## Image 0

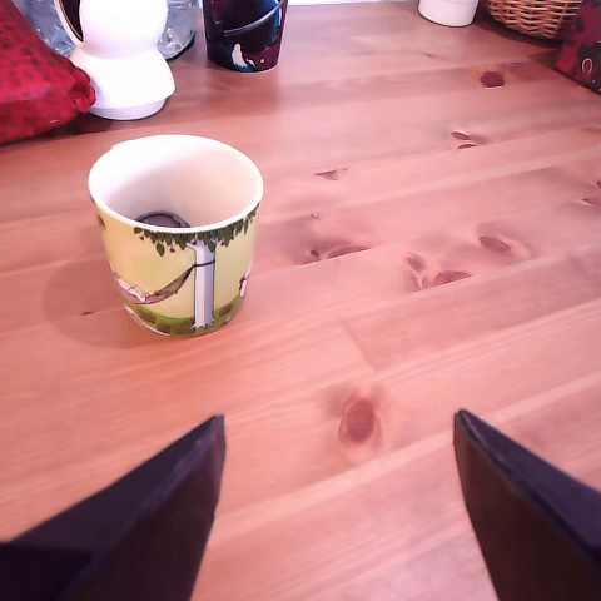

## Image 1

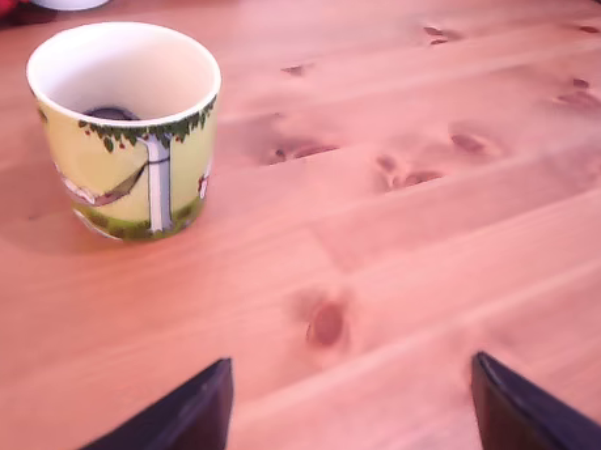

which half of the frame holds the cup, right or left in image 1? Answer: left
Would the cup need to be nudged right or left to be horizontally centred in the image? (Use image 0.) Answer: right
